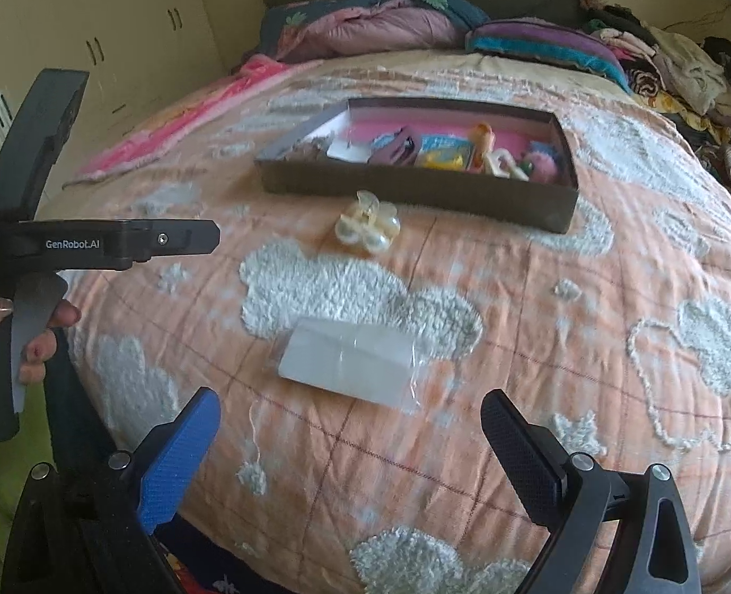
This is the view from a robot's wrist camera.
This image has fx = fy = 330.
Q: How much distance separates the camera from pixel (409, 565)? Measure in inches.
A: 4.7
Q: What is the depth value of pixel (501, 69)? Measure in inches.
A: 27.2
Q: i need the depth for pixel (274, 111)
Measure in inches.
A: 22.0
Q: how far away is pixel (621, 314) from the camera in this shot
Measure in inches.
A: 6.5
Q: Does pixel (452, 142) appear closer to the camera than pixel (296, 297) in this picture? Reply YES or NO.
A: NO.
